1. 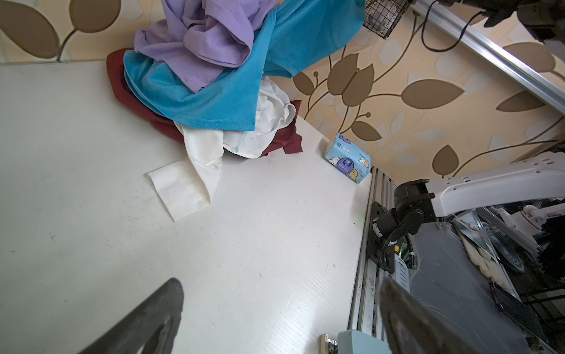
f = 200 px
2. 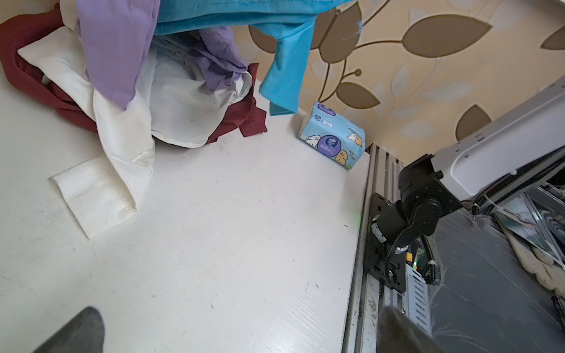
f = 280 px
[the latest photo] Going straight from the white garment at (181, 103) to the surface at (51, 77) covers 16.7 centimetres.
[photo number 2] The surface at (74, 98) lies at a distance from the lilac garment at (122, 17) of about 11.4 centimetres.
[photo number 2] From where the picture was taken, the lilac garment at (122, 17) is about 30.8 centimetres away.
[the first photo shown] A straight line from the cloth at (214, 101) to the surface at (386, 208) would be 54.2 centimetres long.
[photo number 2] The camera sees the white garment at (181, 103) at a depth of 39.9 centimetres.
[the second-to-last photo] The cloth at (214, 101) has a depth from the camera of 34.5 centimetres.
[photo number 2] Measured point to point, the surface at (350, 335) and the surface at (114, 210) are 32.8 centimetres apart.
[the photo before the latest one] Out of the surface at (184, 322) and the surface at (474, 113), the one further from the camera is the surface at (474, 113).
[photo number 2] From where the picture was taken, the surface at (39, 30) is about 36.8 centimetres away.
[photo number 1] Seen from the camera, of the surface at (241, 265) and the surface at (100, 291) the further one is the surface at (241, 265).
